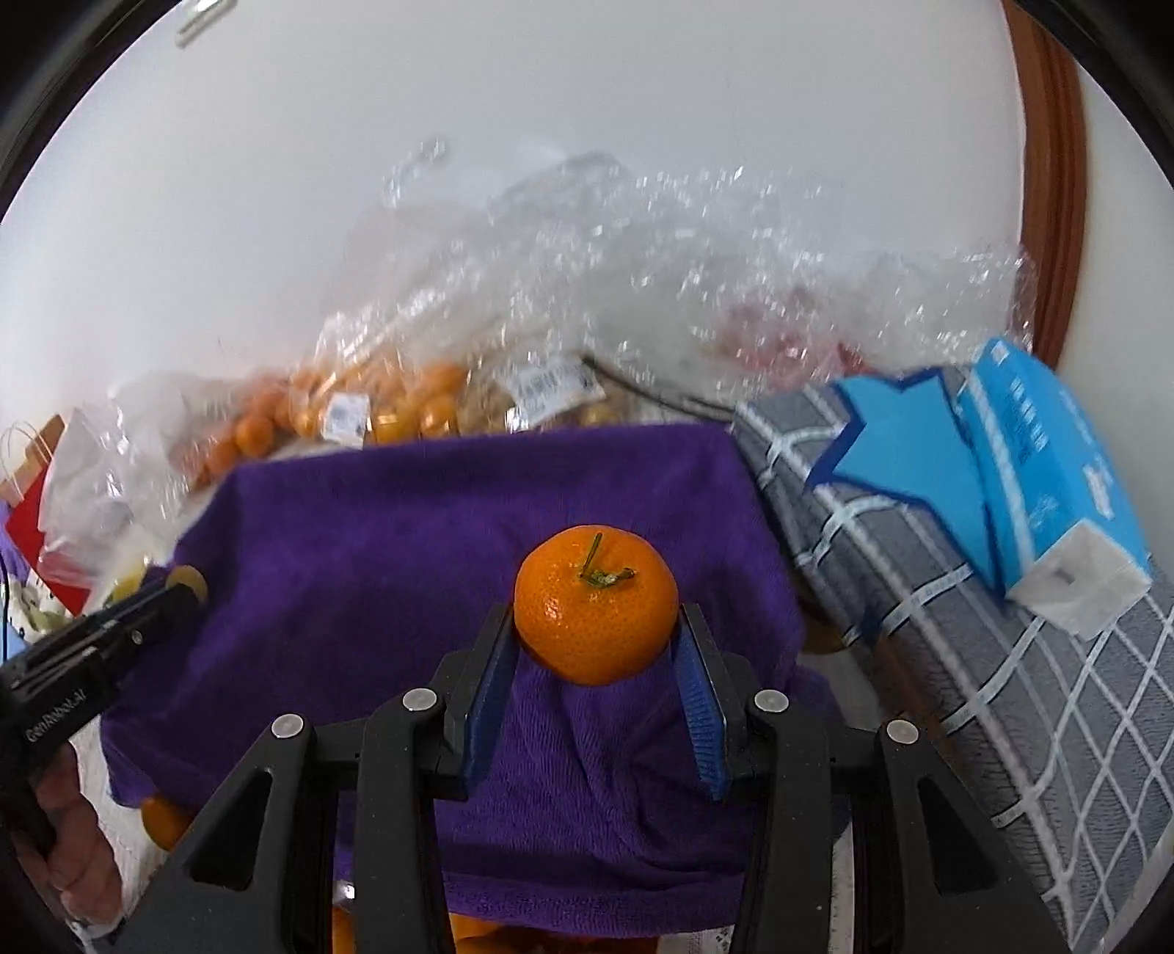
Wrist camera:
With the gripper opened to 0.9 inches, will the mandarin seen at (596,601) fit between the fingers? nope
